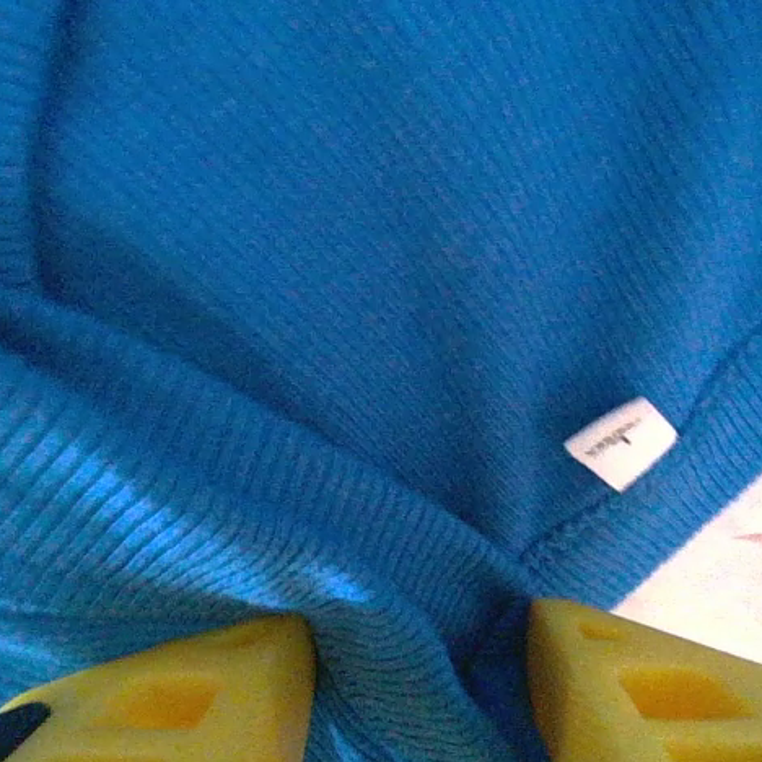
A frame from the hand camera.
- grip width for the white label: 1.3 cm
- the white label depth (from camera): 9.2 cm
